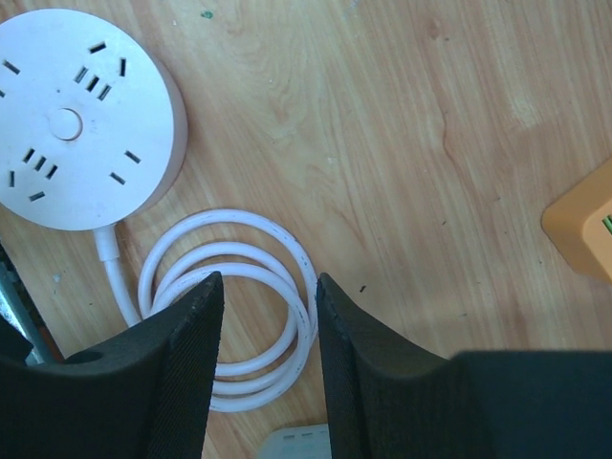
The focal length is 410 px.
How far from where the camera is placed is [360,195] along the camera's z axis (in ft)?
0.75

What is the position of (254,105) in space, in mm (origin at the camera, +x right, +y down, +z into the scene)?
(-27, -65, 216)

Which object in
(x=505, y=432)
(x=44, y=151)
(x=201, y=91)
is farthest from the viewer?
(x=201, y=91)

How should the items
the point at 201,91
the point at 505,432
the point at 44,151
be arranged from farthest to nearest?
the point at 201,91
the point at 44,151
the point at 505,432

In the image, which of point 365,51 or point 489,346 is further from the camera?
point 489,346

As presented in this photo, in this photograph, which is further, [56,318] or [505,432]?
[56,318]

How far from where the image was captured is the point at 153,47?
0.21 m

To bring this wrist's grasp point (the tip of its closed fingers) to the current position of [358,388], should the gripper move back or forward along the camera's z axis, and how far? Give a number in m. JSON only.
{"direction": "back", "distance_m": 0.087}

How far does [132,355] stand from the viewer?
73 mm

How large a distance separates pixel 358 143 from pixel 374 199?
0.104 ft

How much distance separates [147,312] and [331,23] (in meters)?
0.18

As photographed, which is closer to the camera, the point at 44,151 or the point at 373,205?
the point at 44,151

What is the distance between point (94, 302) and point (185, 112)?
12.0 cm

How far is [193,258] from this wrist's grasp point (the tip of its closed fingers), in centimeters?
8.8

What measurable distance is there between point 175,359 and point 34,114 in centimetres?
16.2

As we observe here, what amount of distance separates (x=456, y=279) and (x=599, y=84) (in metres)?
0.13

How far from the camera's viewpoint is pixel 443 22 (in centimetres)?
21.5

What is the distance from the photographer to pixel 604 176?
22.3 centimetres

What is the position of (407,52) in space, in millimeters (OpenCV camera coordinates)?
(53, -93, 216)

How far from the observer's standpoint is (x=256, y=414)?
0.816 feet

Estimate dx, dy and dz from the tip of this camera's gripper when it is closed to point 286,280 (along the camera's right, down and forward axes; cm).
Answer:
(0.2, 1.0, 8.1)

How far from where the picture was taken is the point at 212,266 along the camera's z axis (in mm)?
221

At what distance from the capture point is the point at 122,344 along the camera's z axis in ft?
0.26

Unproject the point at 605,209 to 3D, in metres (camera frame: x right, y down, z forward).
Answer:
(0.146, -0.010, 0.206)

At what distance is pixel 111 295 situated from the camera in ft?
0.75

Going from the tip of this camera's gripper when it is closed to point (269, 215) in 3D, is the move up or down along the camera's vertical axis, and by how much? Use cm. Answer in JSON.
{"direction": "up", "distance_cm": 2.6}

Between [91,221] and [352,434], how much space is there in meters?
0.17
